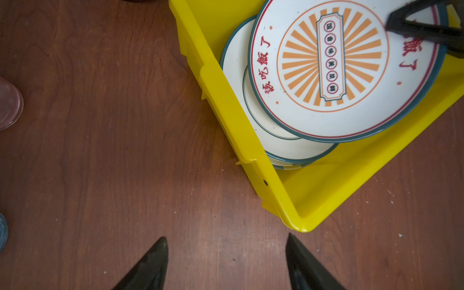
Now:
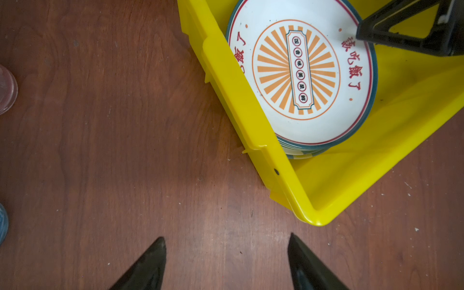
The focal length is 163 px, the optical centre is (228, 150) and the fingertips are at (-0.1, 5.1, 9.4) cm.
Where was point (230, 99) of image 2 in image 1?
[223, 118]
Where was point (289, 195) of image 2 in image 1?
[277, 204]
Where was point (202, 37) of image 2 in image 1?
[199, 63]
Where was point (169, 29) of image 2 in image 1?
[168, 50]
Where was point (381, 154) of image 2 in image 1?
[360, 165]
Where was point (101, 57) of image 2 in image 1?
[104, 75]
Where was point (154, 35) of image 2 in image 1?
[153, 55]
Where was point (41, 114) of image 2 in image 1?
[45, 128]
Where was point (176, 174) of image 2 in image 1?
[172, 184]
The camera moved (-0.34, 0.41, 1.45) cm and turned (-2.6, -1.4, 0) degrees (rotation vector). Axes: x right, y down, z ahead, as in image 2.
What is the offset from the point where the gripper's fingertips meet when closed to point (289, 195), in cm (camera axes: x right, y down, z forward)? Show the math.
Match in image 1: (277, 204)
Lens distortion: small
Corrected for the turn = (277, 204) rotated by (2.6, 1.4, 0) degrees = (281, 196)
Parallax in x = 281 − 289 = -8 px, too small to triangulate
Depth by eye ≈ 13.0 cm
Right of the camera ≈ 4.9 cm
Down from the camera ≈ 3.3 cm
From the fingertips = (right, down, depth) − fingertips = (4.9, 3.3, 13.0) − (-0.1, 5.1, 9.4) = (5.0, -1.8, 3.6) cm
Between the fingers? no
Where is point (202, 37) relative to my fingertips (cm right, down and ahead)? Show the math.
Match in image 1: (199, 63)
Lens distortion: small
Corrected for the turn = (199, 63) rotated by (2.6, 1.4, 0) degrees = (202, 54)
Parallax in y = 54 − 37 = 17 px
Pixels from centre = 54 − 150 = -96 px
Depth = (focal length × move down − pixels from centre × move ahead) ÷ parallax = (163 × 0.41 − (-96) × 1.45) ÷ 17 = (66.83 − (-139.2)) ÷ 17 = 206.03 ÷ 17 = 12.1 cm
Right of the camera ≈ -1.9 cm
Down from the camera ≈ -7.9 cm
From the fingertips = (right, down, depth) − fingertips = (-1.9, -7.9, 12.1) − (-0.1, 5.1, 9.4) = (-1.8, -13.0, 2.7) cm
Between the fingers? no
